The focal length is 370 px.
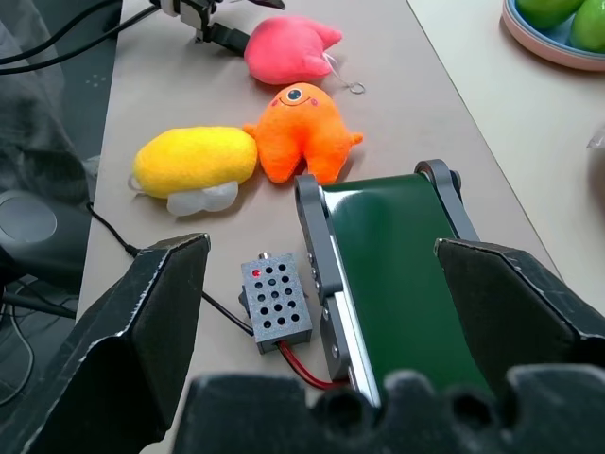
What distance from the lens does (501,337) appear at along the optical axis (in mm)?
74

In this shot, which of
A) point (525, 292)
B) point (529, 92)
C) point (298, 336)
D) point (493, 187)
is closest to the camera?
point (525, 292)

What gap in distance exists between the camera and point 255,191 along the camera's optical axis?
0.330 metres

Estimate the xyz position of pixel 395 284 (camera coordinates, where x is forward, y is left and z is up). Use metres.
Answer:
(0.233, -0.061, -0.036)

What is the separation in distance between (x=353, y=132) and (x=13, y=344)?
106.2cm

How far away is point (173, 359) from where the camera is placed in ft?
0.233

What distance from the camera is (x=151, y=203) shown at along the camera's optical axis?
32.2 centimetres

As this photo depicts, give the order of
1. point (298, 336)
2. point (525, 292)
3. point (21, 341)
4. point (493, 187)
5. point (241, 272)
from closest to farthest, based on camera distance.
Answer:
point (525, 292) → point (298, 336) → point (241, 272) → point (493, 187) → point (21, 341)

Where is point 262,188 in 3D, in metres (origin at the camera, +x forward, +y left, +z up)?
(0.331, 0.031, 0.033)

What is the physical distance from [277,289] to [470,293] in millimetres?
184

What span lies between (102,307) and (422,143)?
0.360m

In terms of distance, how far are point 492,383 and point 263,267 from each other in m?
0.201

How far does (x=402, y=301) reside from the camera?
0.227 meters

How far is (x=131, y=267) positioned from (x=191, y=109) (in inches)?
13.68

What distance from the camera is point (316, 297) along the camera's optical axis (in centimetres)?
28.3

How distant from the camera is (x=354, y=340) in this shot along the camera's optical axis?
21.2 cm

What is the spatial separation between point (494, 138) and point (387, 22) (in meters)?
0.223

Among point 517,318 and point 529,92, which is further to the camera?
point 529,92

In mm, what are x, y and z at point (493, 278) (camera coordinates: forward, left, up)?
(76, -40, -11)

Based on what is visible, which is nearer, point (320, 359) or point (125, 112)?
point (320, 359)

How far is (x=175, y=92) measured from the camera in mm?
399

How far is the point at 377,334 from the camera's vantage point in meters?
0.215

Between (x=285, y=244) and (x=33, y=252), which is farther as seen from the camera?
(x=33, y=252)
